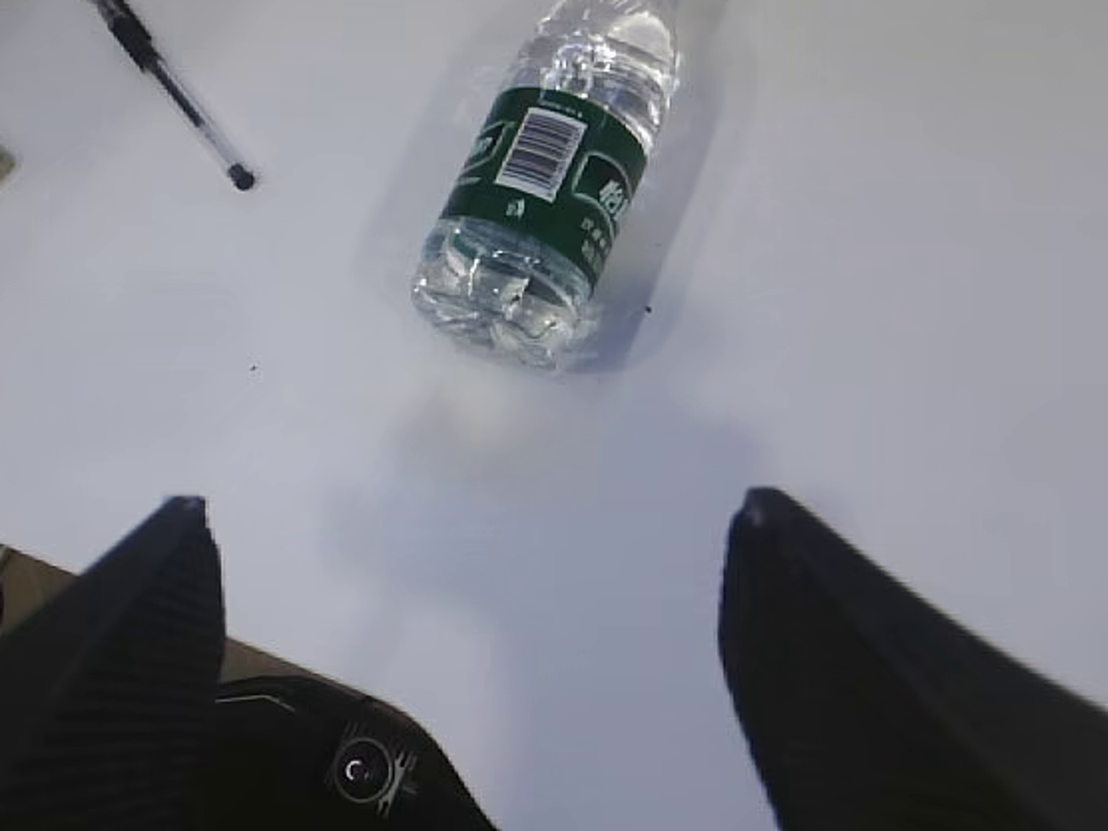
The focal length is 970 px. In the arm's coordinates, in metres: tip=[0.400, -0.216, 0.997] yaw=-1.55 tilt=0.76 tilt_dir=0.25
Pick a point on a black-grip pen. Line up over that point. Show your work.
Black-grip pen: pixel (126, 28)
Where the gripper would land: (591, 586)
Gap right in the picture ≈ -0.203 m
Gap up in the picture ≈ 0.252 m
Picture right, in the arm's axes = (cos(yaw), sin(yaw)) = (cos(-1.55), sin(-1.55)) = (0.021, -1.000)
Picture up, in the arm's axes = (-sin(yaw), cos(yaw)) = (1.000, 0.021)
Move = gap right × picture right + gap up × picture up = -0.203 × (0.021, -1.000) + 0.252 × (1.000, 0.021) = (0.248, 0.208) m
Target = tip + move = (0.400, -0.216) + (0.248, 0.208) = (0.648, -0.008) m
Distance to move = √(0.248² + 0.208²) = 0.324 m
Lined up to begin with (within 0.02 m)? 0.324 ≥ 0.02, so no
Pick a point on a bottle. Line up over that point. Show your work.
Bottle: pixel (517, 248)
Where the gripper would land: (591, 586)
Gap right in the picture ≈ -0.016 m
Gap up in the picture ≈ 0.104 m
Picture right, in the arm's axes = (cos(yaw), sin(yaw)) = (cos(-1.55), sin(-1.55)) = (0.021, -1.000)
Picture up, in the arm's axes = (-sin(yaw), cos(yaw)) = (1.000, 0.021)
Move = gap right × picture right + gap up × picture up = -0.016 × (0.021, -1.000) + 0.104 × (1.000, 0.021) = (0.104, 0.018) m
Target = tip + move = (0.400, -0.216) + (0.104, 0.018) = (0.504, -0.198) m
Distance to move = √(0.104² + 0.018²) = 0.106 m
Lined up to begin with (within 0.02 m)? 0.106 ≥ 0.02, so no
